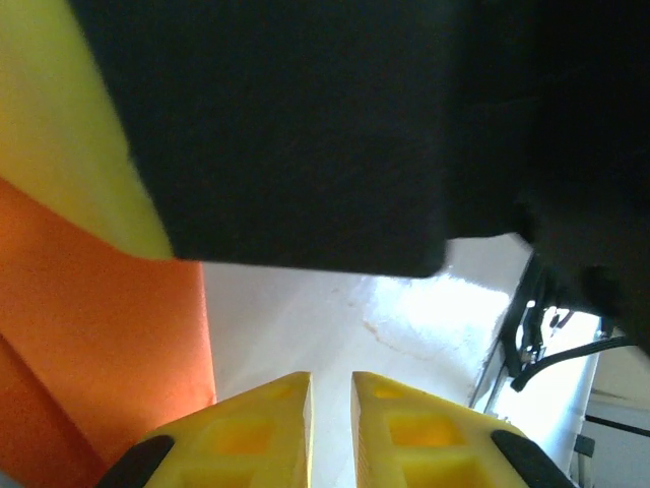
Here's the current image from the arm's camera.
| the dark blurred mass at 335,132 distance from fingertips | 0.073 m |
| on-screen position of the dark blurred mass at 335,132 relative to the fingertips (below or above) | above |
